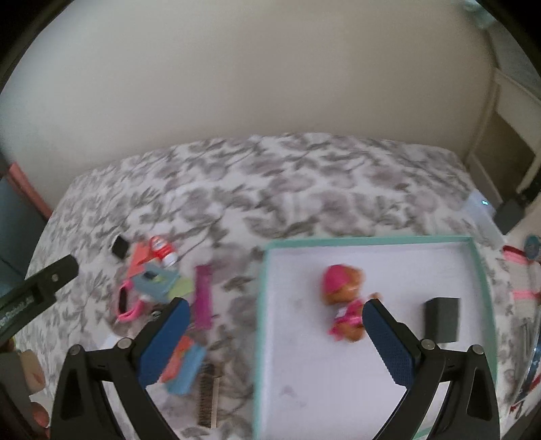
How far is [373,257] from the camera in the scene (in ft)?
0.762

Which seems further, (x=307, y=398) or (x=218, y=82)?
(x=218, y=82)

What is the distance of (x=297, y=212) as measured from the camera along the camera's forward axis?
0.281m

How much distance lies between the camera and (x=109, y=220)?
1.102ft

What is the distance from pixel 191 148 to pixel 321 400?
0.508 metres

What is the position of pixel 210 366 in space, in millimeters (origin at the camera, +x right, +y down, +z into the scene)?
(-67, 133, 180)

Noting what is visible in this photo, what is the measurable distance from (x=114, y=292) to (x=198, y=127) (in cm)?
39.9

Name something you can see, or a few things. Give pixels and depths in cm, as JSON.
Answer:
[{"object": "black power adapter", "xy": [442, 318], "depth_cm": 15.4}, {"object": "purple strip", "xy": [204, 296], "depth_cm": 22.7}, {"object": "comb", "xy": [209, 396], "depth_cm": 16.0}, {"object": "teal-rimmed tray", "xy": [372, 241], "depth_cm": 22.0}]

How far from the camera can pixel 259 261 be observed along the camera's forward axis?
0.827 ft

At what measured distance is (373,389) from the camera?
154 millimetres

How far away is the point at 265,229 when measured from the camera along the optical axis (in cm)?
27.5

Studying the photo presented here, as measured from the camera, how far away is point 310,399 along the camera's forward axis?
0.526 feet

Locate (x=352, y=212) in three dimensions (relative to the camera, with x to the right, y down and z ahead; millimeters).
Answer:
(108, -37, 272)

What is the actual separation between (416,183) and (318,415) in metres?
0.368

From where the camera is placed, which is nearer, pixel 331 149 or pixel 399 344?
pixel 399 344

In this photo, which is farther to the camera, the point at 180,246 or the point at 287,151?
the point at 287,151

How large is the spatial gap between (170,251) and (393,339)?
26.8cm

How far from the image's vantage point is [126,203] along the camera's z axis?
1.160 feet
